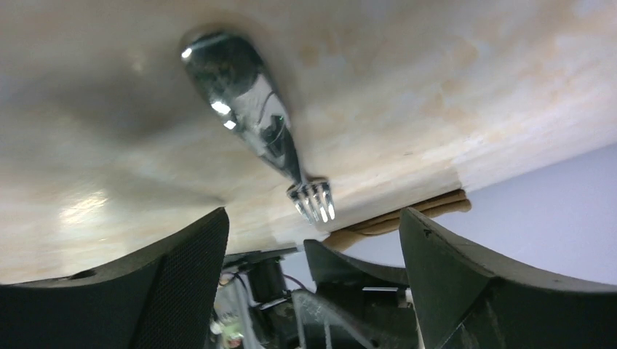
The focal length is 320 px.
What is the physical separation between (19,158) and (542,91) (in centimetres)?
19.0

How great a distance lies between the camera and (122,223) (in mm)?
136

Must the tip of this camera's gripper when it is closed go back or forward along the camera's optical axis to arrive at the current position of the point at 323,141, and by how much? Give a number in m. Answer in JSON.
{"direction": "back", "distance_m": 0.032}

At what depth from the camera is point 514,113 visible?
165 mm

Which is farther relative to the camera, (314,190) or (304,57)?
(314,190)

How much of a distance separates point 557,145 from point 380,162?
0.319m

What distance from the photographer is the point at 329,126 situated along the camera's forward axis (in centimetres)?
10.6

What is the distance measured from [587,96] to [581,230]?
0.653 metres

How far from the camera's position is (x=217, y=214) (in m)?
0.132

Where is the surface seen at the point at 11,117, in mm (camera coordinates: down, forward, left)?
(-10, 56, 54)

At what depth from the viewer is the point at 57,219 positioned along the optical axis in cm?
10.8

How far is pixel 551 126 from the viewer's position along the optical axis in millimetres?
238

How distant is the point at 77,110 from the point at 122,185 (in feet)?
0.145

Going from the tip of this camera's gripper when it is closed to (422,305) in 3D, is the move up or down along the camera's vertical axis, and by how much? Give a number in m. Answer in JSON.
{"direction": "down", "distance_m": 0.030}

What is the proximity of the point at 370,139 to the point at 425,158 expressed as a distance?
0.091 metres

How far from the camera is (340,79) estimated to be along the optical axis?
0.259ft

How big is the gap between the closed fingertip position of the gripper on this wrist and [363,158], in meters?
0.038

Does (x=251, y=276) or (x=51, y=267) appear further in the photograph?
(x=251, y=276)

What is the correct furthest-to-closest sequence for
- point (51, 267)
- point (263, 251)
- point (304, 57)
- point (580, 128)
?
point (263, 251)
point (580, 128)
point (51, 267)
point (304, 57)

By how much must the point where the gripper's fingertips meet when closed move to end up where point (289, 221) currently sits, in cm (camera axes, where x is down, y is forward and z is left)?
(2.3, 13.5, 2.2)

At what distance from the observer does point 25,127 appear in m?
0.059

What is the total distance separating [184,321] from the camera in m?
0.097

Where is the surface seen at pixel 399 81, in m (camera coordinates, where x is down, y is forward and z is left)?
(-0.027, 0.090, -0.025)

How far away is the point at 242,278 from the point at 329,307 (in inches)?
12.50

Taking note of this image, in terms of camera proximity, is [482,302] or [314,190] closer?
[482,302]

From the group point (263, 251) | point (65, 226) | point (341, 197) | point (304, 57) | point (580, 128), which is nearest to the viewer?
point (304, 57)

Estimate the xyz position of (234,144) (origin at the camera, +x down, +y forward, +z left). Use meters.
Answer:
(-0.009, 0.096, 0.024)
